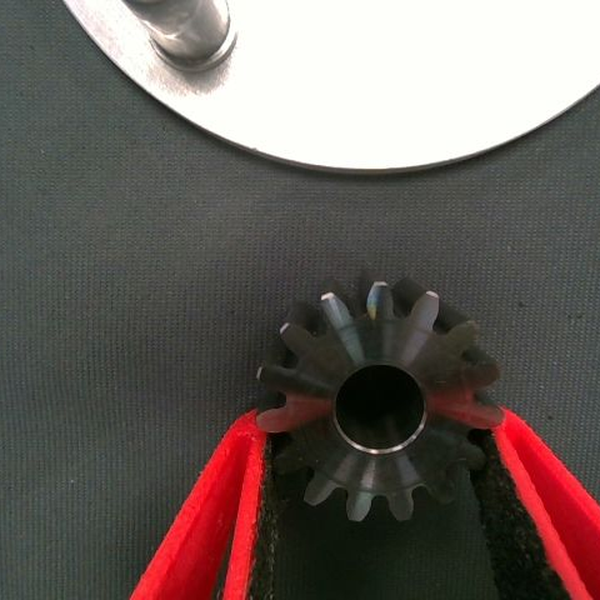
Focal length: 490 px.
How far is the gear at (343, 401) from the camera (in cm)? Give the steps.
Actual size ≈ 3.7 cm
Opposite edges: (261, 406), (480, 395)
Apparent size = sqrt((480 - 261)^2 + (406 - 395)^2) = 219 px
Distance = focal length * actual size / apparent size = 490 * 3.7 / 219 = 8.3 cm
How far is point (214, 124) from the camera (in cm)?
10.2
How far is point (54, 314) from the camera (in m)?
0.113
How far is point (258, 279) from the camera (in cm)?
11.1
